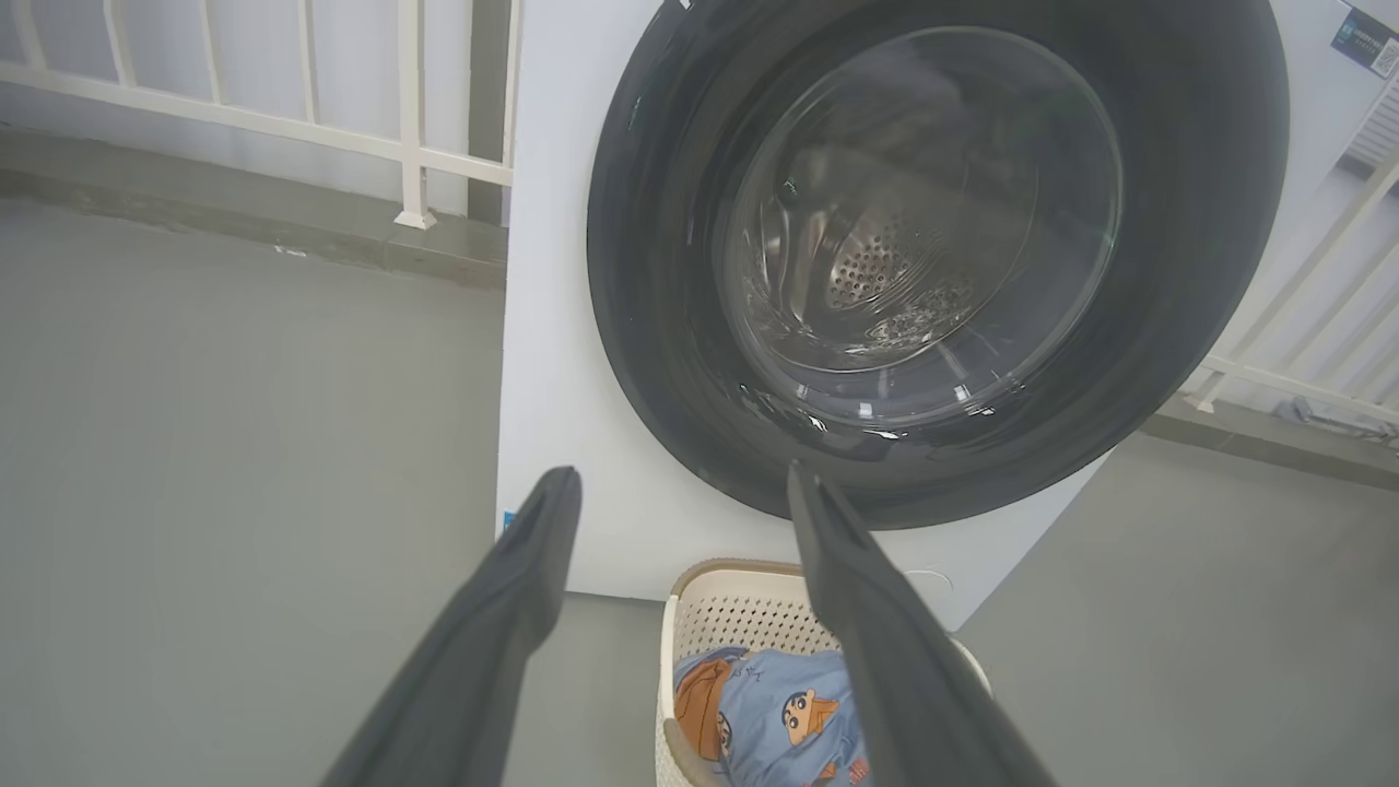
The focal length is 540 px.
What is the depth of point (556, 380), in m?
0.428
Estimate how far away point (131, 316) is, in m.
0.779
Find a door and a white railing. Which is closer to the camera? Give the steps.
Door: pixel (656, 274), depth ≈ 36.6 cm
White railing: pixel (410, 110), depth ≈ 95.4 cm
Depths: 36.6 < 95.4
Closer: door
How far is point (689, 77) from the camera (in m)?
0.302
